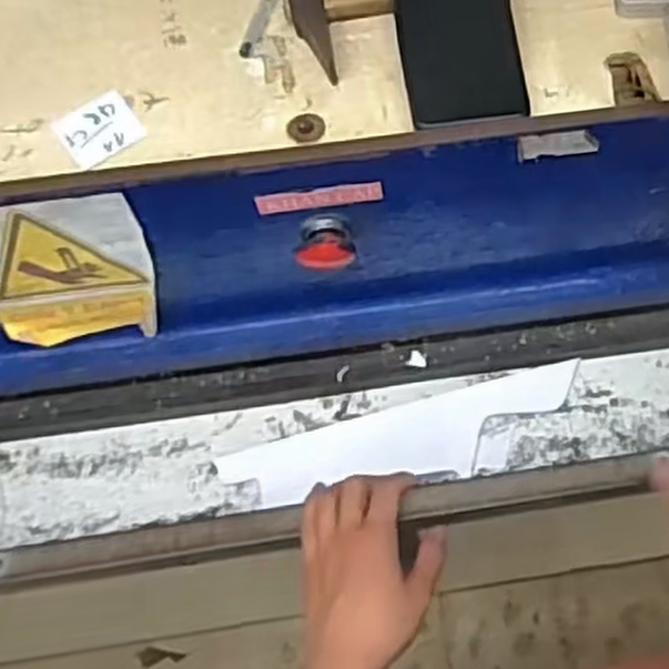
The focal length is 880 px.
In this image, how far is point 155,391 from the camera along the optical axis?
77.3 centimetres

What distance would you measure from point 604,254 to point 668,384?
0.138m

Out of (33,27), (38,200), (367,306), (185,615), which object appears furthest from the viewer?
(185,615)

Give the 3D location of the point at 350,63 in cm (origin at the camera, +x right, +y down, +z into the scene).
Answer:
(1.1, -18.3, 58.0)

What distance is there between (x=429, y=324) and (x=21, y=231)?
31.1 cm

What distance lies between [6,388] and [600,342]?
47.8 cm

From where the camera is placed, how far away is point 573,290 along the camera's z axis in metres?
0.699

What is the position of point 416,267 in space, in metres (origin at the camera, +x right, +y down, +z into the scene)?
(0.064, -0.052, 0.667)

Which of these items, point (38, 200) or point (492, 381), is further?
point (492, 381)

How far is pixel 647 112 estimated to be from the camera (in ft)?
1.698

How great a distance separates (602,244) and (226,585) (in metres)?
1.250

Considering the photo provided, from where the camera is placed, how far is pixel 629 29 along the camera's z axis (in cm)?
56.3

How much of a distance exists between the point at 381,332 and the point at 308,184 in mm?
196

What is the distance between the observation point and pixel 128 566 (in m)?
0.725

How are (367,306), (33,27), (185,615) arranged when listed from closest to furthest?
(33,27)
(367,306)
(185,615)

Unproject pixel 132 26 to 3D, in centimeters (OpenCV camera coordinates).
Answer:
(-13.9, -21.7, 61.9)

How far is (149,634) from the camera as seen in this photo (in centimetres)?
171.6

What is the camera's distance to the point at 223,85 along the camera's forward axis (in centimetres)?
58.7

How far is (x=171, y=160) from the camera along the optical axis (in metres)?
0.558

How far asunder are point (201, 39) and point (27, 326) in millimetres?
249

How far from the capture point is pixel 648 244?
660 millimetres

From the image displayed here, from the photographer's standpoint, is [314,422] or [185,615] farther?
[185,615]
